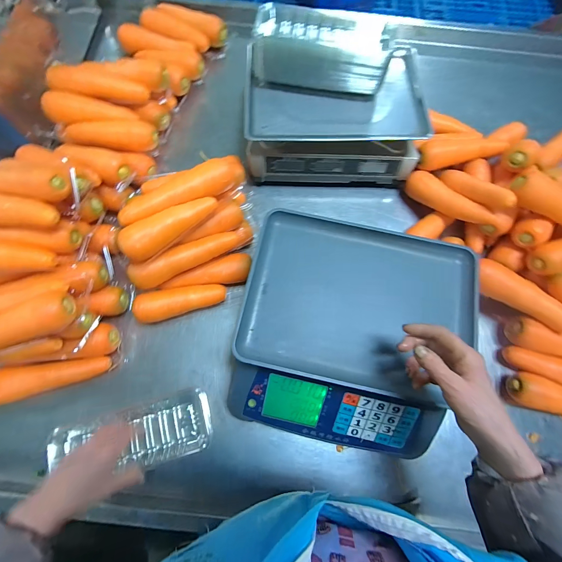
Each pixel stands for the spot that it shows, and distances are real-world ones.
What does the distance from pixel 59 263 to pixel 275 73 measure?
0.504 metres

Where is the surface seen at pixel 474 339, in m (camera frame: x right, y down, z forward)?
(0.269, 0.081, 0.403)

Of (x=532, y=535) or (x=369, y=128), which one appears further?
(x=369, y=128)

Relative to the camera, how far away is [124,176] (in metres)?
0.531

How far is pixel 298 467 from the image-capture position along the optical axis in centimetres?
47.3

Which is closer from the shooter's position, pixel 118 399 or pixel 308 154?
pixel 118 399

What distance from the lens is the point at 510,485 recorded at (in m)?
0.265

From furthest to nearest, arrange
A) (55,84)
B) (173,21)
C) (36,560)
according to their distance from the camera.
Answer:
(173,21)
(55,84)
(36,560)

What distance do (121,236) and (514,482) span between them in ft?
1.774

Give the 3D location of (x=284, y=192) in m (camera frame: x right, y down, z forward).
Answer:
(0.007, -0.192, 0.624)

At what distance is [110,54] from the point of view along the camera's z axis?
0.778 meters

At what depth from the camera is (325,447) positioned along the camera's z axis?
0.482m

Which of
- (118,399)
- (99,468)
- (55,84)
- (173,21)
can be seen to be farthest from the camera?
(173,21)

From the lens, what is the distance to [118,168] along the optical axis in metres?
0.521

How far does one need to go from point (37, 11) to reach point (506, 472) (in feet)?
3.377

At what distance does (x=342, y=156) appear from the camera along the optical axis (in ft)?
1.871

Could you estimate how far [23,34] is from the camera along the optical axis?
539mm

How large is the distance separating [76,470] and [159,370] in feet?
0.598

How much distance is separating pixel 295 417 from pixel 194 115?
2.317ft

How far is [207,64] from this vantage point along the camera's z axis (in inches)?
27.50

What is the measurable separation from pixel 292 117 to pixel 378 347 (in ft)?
1.448

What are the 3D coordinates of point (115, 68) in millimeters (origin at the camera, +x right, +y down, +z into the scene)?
(-342, -439, 599)

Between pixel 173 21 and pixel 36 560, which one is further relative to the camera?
pixel 173 21
